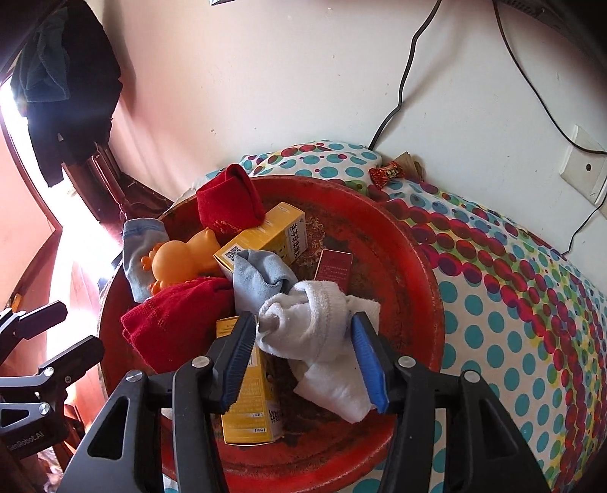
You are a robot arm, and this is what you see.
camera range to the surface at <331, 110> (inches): 13.0
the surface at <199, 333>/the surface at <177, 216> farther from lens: surface at <177, 216>
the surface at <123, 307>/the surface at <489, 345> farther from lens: surface at <123, 307>
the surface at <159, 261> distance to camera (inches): 7.2
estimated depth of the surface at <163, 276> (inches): 7.1
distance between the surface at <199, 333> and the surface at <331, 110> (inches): 14.6
